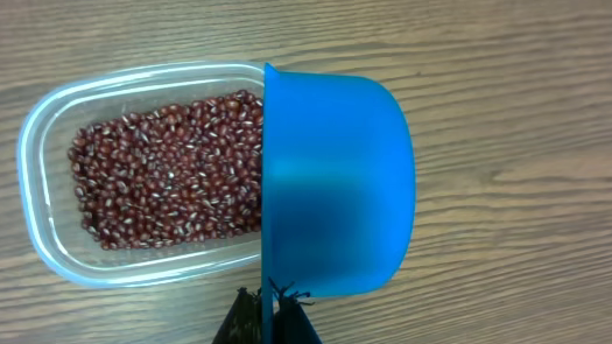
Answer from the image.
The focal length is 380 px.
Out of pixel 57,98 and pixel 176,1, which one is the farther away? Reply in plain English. Between pixel 57,98 and pixel 176,1, the greater distance from the camera belongs to pixel 176,1.
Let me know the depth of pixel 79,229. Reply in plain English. The estimated depth of pixel 79,229 from the camera is 220 mm.
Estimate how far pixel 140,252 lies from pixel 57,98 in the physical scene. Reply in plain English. The segment joining pixel 57,98 and pixel 140,252 has a length of 100 mm.
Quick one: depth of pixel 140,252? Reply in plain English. Along the camera's viewing axis, pixel 140,252 is 225 mm out.
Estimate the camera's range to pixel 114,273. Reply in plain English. The range from the camera to pixel 114,273 is 199 mm.
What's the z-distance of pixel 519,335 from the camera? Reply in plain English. The image puts pixel 519,335 at a depth of 327 mm.
